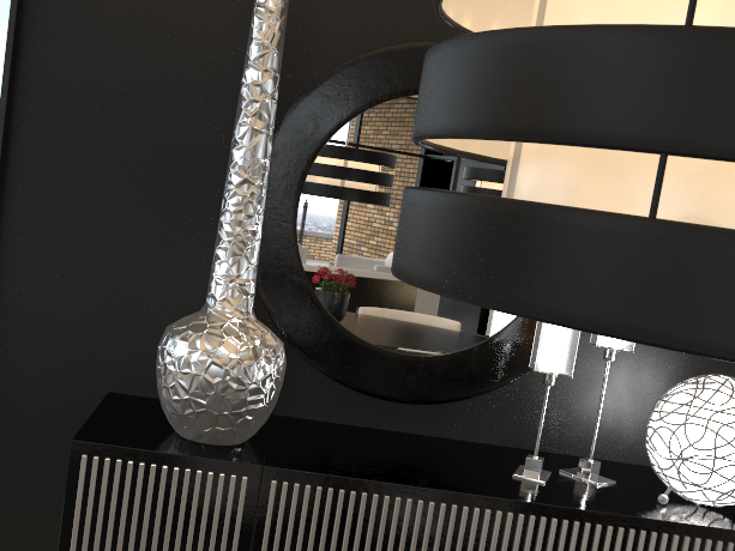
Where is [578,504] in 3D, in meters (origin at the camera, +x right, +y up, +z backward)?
(0.54, -0.59, -2.72)

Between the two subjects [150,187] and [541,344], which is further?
[150,187]

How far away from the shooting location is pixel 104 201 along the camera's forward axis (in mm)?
3094

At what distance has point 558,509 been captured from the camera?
2681 millimetres

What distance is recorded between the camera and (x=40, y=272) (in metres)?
3.09

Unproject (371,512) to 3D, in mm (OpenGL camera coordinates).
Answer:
(9, -593, -2631)

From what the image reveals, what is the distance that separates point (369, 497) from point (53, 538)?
3.73 ft

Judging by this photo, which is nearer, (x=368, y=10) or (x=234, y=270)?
(x=234, y=270)

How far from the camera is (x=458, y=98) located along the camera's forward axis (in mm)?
668

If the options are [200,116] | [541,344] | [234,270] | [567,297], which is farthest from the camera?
[200,116]

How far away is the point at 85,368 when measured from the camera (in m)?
3.13

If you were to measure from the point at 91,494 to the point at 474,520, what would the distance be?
3.14 ft

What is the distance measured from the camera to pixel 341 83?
10.2 ft

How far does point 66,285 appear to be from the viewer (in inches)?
122

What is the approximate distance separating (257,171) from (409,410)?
95cm

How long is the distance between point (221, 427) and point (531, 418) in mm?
1061

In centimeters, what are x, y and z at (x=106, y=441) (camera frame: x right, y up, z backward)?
(-65, -41, -259)

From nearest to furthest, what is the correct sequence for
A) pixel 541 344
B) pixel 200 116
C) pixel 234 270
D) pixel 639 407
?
pixel 234 270 → pixel 541 344 → pixel 200 116 → pixel 639 407

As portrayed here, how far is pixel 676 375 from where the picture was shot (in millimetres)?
3300

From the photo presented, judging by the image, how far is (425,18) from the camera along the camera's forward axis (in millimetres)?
3131

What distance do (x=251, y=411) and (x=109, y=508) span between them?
428mm

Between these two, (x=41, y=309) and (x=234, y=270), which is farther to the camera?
(x=41, y=309)

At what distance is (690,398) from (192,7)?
176 centimetres
